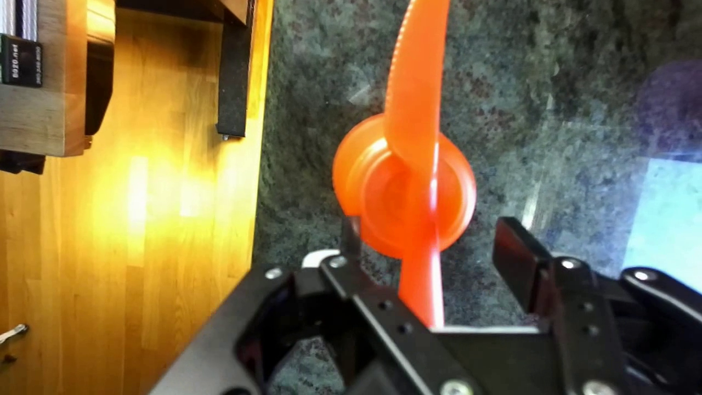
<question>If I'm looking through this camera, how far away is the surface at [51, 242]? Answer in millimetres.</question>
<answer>1236 mm</answer>
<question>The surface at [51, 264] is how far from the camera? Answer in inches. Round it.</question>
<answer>49 in</answer>
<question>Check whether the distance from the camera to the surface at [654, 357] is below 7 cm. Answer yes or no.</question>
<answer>no</answer>
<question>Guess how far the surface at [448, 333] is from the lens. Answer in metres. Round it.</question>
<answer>0.10 m</answer>
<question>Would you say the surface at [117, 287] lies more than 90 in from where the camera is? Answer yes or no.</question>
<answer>no</answer>
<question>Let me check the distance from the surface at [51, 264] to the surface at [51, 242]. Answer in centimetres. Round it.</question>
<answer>7 cm</answer>
